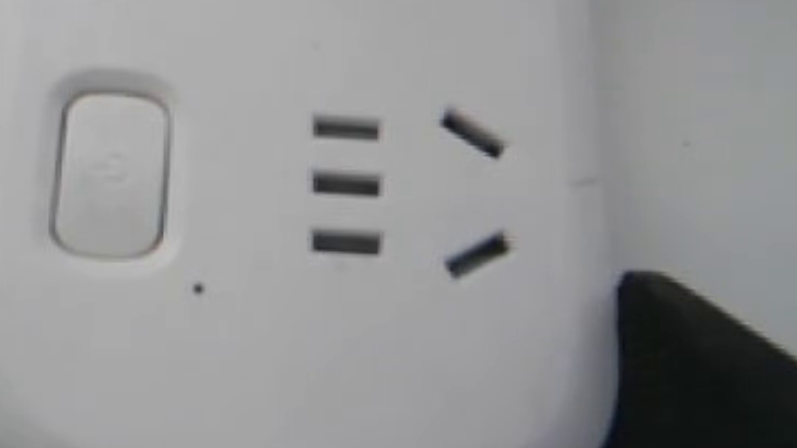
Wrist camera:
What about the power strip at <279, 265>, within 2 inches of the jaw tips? yes
